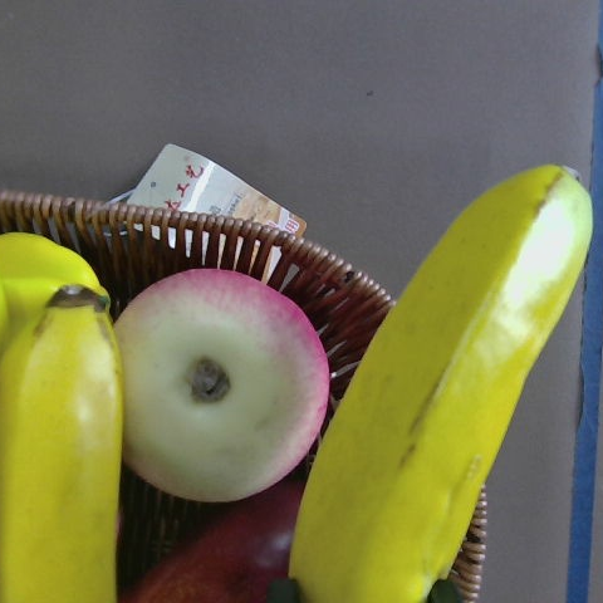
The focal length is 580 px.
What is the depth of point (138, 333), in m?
0.182
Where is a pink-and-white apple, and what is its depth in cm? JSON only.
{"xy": [226, 364], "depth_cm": 17.7}
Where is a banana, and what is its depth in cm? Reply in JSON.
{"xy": [416, 430], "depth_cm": 11.1}
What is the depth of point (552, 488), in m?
0.263
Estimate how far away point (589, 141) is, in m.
0.267
